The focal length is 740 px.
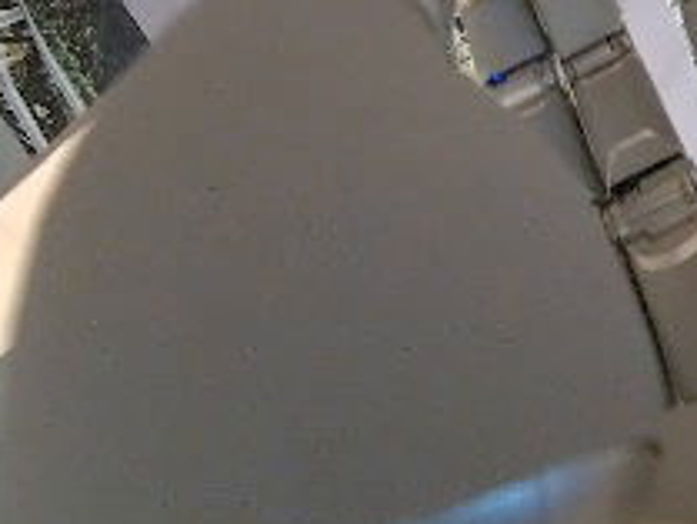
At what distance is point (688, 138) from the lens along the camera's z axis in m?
0.464

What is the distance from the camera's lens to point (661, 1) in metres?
0.436

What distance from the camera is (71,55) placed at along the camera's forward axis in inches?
33.67

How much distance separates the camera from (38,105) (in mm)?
933
